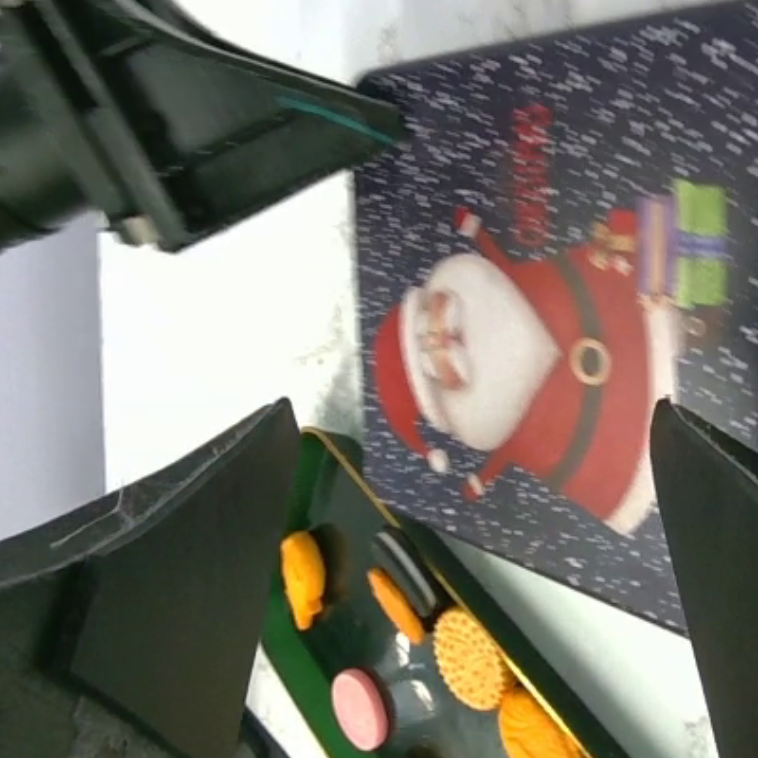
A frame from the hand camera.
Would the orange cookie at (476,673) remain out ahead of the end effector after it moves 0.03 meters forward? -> No.
